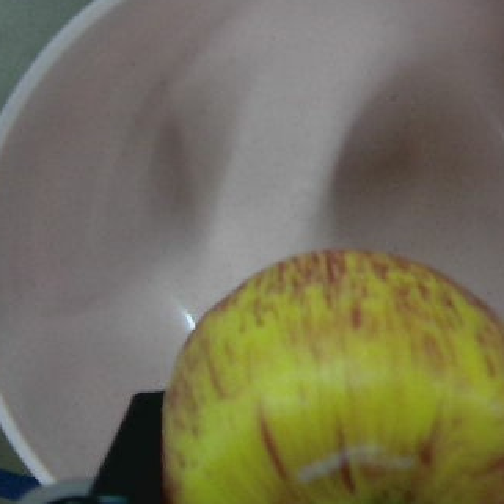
### For alignment with the bowl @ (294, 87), is a left correction of the hand required?
A: Yes
B: No
A

### Looking down the gripper's axis, how far ahead of the tips is the bowl?
A: 13.4 centimetres
B: 5.9 centimetres
C: 20.3 centimetres
D: 8.9 centimetres
B

### To aim the TCP right at the apple, is that up or down in the image?
A: up
B: down
A

### How far above or below the gripper's pointing line is the bowl in the wrist camera image?
A: 7.2 centimetres up
B: 7.2 centimetres down
A

